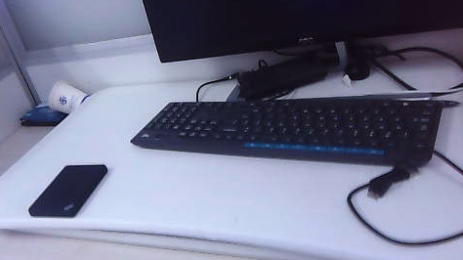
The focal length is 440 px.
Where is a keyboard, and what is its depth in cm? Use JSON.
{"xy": [391, 132], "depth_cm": 56.1}
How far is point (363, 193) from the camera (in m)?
0.515
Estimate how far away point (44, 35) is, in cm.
106.7
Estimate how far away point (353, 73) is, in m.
0.745
